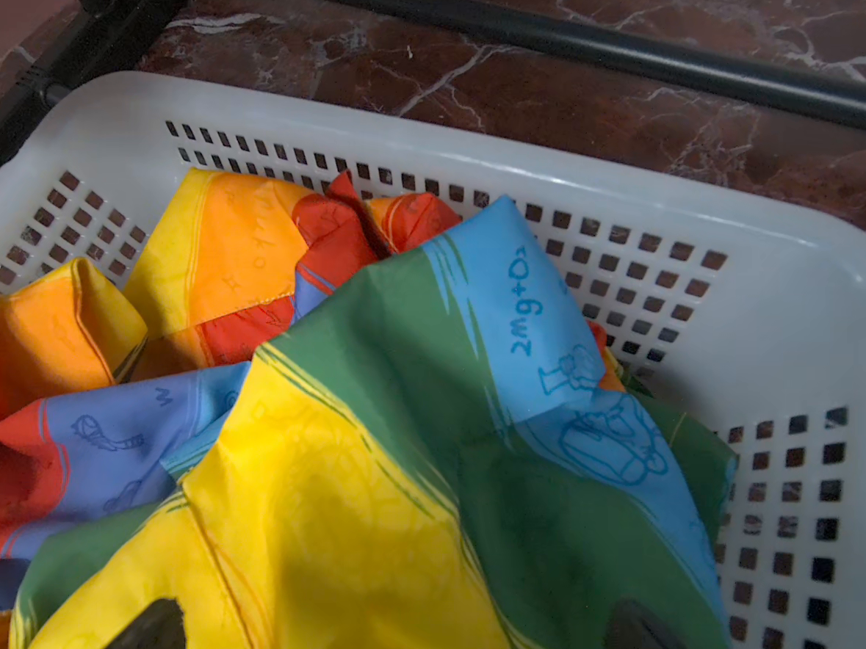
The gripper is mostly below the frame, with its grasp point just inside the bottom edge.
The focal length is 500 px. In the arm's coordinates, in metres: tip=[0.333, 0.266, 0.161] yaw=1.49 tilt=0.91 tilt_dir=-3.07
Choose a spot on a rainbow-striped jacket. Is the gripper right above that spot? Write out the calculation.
Rainbow-striped jacket: pixel (312, 505)
Going straight down, the gripper lands at: (403, 616)
Offset right in the picture ≈ -0.021 m
Offset up in the picture ≈ 0.020 m
Picture right, in the arm's axes = (cos(yaw), sin(yaw)) = (cos(1.49), sin(1.49)) = (0.081, 0.997)
Picture up, in the arm's axes = (-sin(yaw), cos(yaw)) = (-0.997, 0.081)
Move = offset right × picture right + offset up × picture up = -0.021 × (0.081, 0.997) + 0.020 × (-0.997, 0.081) = (-0.022, -0.019) m
Goal = tip + move = (0.333, 0.266) + (-0.022, -0.019) = (0.311, 0.247) m
Distance to move = √((-0.022)² + (-0.019)²) = 0.029 m
Lined up (within 0.02 m)? 0.029 ≥ 0.02, so no
